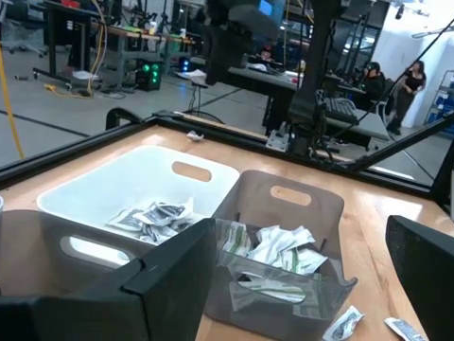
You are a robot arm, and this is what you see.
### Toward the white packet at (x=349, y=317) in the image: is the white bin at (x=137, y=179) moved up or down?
down

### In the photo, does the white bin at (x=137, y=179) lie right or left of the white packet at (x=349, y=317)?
left

